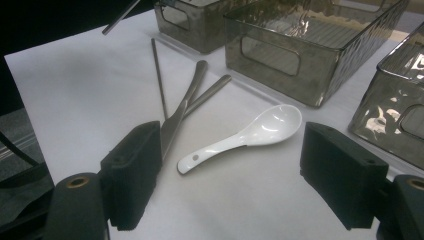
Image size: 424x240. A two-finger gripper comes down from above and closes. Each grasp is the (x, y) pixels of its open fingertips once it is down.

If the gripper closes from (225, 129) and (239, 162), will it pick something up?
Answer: Yes

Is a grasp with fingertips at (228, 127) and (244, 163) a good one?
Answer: Yes

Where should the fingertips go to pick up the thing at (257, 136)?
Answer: [[236, 121], [254, 161]]

